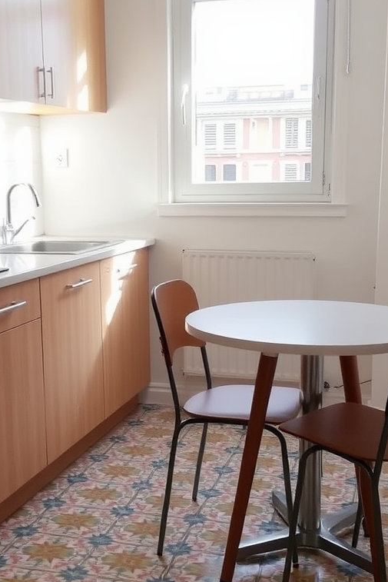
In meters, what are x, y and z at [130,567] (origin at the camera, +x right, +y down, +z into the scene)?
(-0.20, 0.87, 2.40)

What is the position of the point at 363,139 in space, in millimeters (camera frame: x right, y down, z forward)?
(805, -722, 3648)

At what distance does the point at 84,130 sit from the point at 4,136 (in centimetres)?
50

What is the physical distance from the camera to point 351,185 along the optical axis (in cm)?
370

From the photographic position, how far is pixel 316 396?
2.51 meters

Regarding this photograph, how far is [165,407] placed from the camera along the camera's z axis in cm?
402

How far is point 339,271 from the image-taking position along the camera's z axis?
3766mm

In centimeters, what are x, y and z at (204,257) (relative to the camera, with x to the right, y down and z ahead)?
(5, -17, 383)

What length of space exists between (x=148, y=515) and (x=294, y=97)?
214 centimetres

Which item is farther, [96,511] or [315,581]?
[96,511]

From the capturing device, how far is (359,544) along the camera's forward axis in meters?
2.58

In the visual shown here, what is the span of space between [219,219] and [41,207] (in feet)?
3.21

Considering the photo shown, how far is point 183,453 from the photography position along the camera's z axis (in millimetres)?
3380

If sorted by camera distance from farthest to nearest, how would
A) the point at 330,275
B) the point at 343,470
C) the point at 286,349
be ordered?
the point at 330,275, the point at 343,470, the point at 286,349

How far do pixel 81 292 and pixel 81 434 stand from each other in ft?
1.98

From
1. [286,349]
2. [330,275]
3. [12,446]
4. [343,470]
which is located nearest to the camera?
[286,349]

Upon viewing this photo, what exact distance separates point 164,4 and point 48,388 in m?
2.08

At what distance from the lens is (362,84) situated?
3612mm

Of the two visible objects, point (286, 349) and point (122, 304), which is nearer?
point (286, 349)

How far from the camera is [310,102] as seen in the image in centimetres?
374

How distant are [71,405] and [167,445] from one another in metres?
0.62

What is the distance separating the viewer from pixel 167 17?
150 inches

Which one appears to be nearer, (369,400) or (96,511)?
(96,511)
